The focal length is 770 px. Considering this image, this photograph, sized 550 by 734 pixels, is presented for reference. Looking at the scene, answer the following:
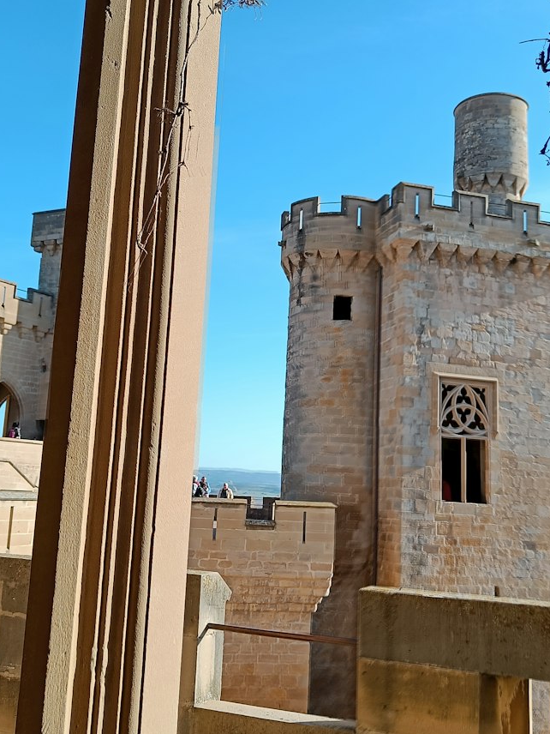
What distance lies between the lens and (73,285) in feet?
5.11

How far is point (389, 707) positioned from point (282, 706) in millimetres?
9113

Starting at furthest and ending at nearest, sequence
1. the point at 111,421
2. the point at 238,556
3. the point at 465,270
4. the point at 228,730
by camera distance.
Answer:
the point at 465,270, the point at 238,556, the point at 228,730, the point at 111,421

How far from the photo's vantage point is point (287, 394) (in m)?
13.4

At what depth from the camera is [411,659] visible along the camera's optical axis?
2.38 metres

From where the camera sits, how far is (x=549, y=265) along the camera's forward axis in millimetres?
13076

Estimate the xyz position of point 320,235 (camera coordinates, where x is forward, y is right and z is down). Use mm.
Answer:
(13350, 796, -2293)

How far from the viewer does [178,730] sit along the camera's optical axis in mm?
2698

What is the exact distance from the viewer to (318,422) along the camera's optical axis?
12821mm

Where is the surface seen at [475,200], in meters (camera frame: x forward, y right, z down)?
(13.11, 3.43, -2.85)

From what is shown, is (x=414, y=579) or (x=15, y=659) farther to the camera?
(x=414, y=579)

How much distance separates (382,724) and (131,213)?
1.72 m

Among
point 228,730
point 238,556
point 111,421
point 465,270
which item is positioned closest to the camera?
point 111,421

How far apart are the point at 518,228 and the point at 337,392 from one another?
4.19m

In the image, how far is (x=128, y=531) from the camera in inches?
58.1

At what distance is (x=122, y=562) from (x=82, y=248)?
620 millimetres

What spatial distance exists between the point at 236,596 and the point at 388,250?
19.6 ft

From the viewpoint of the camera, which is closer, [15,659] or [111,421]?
[111,421]

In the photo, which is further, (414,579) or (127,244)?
(414,579)

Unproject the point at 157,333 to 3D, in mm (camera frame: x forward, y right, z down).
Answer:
(1542, -235, -69)

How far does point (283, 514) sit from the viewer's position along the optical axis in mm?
10997

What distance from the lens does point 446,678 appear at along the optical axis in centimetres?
233

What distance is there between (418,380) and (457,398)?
28.9 inches
